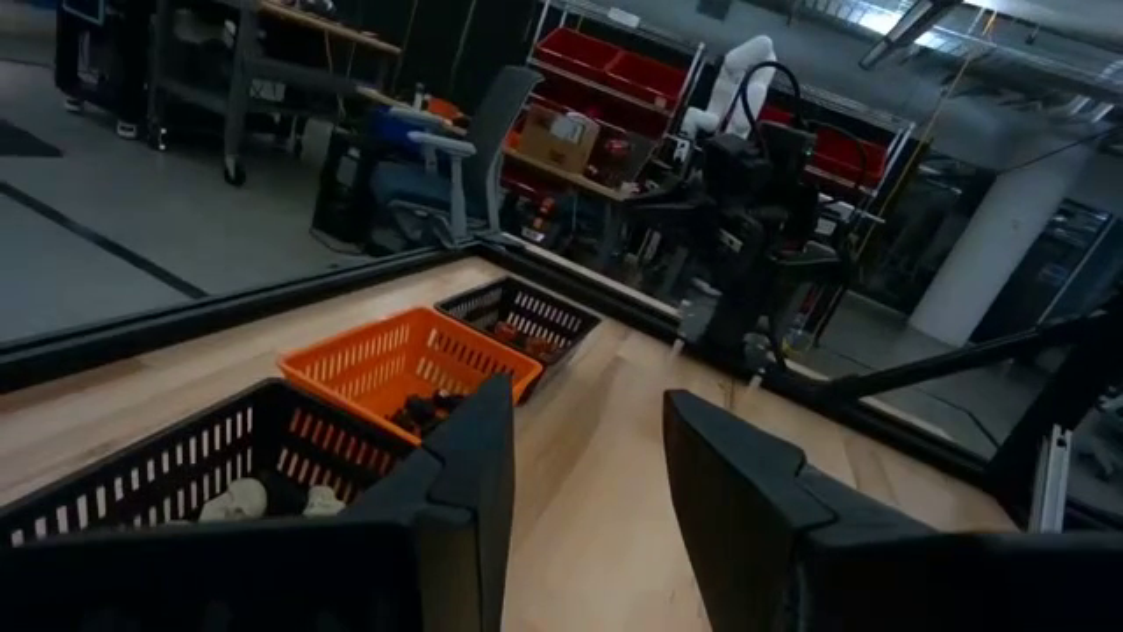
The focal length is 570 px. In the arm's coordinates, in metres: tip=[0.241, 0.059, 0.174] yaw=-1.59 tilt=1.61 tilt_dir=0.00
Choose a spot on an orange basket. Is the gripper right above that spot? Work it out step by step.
Orange basket: at (411, 353)
Spot straight below the gripper: below the image
Gap right in the image ~ -0.088 m
Gap up in the image ~ 0.322 m
Image right, in the arm's axes = (cos(yaw), sin(yaw)) = (cos(-1.59), sin(-1.59)) = (-0.019, -1.000)
Image up, in the arm's axes = (-sin(yaw), cos(yaw)) = (1.000, -0.019)
Move = gap right * image right + gap up * image up = -0.088 * (-0.019, -1.000) + 0.322 * (1.000, -0.019) = (0.324, 0.082) m
Goal = tip + move = (0.241, 0.059) + (0.324, 0.082) = (0.565, 0.141) m
Length of the move = sqrt(0.324**2 + 0.082**2) = 0.334 m
Lined up (within 0.02 m)? 0.334 >= 0.02, so no
